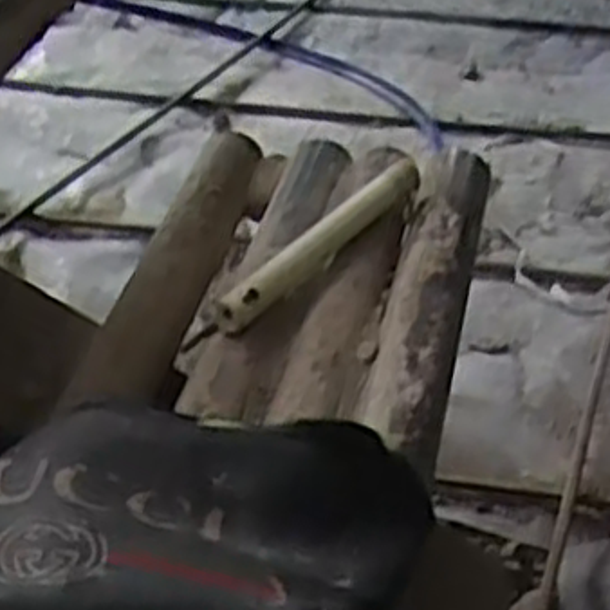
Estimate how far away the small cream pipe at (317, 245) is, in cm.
70.2
